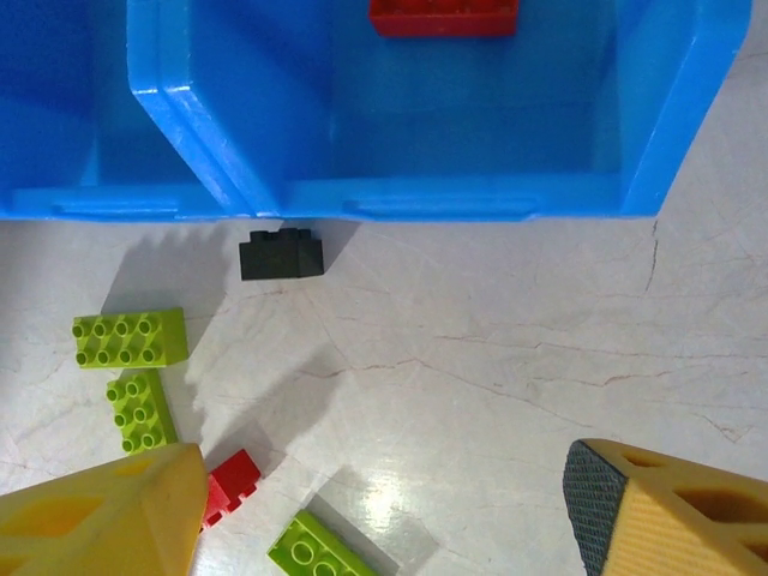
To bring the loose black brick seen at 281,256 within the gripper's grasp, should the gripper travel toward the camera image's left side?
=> yes
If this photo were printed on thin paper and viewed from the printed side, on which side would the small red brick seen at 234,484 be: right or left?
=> left
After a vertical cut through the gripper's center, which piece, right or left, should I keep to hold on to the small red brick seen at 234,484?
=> left
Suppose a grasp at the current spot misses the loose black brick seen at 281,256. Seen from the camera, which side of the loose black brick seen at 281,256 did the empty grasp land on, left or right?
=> right
